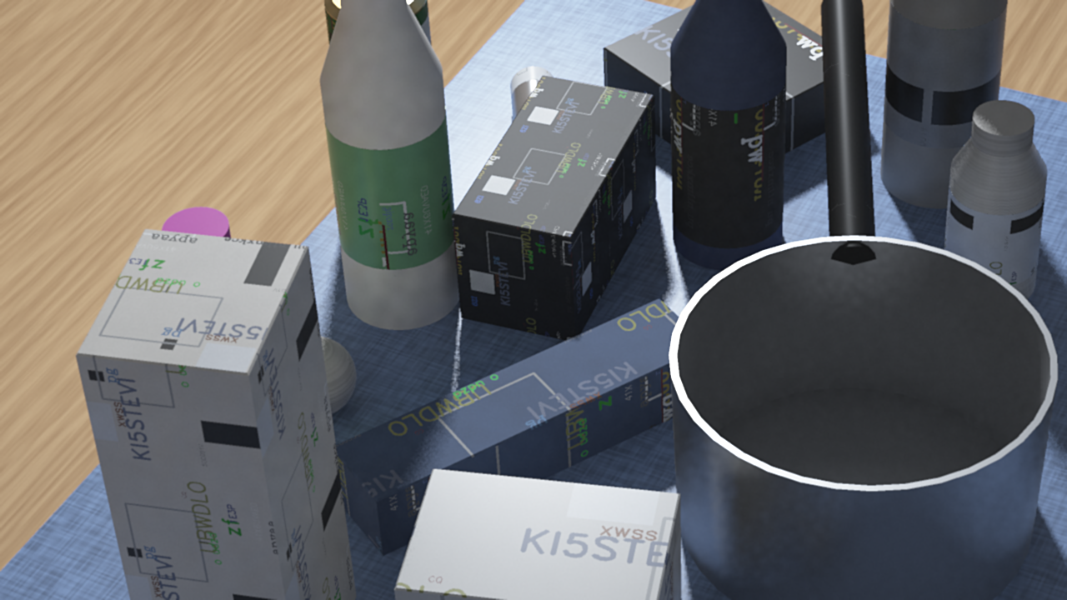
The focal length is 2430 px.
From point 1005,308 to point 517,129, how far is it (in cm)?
28.5

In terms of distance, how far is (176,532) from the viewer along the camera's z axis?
3.229 feet

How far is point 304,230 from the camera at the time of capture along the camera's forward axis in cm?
246.4

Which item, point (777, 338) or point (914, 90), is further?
point (914, 90)

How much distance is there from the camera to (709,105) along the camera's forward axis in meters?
1.208

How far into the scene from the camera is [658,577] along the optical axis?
1019 mm

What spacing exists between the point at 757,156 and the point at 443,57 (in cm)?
148.8

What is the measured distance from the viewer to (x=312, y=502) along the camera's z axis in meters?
1.020

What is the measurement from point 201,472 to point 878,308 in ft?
1.194

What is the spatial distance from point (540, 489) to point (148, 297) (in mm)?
206

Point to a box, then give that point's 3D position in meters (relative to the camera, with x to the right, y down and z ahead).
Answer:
[514, 422], at (-0.009, 0.057, 1.138)

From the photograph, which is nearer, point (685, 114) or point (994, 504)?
point (994, 504)

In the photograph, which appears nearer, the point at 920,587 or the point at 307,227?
the point at 920,587

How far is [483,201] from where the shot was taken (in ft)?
3.991

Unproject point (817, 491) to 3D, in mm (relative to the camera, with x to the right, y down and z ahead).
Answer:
(119, 80, 1017)

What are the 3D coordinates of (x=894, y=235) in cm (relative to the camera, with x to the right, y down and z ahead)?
(19.1, -3.4, 129.0)

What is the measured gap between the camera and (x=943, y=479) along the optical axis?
3.324ft

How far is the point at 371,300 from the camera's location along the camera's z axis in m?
1.242
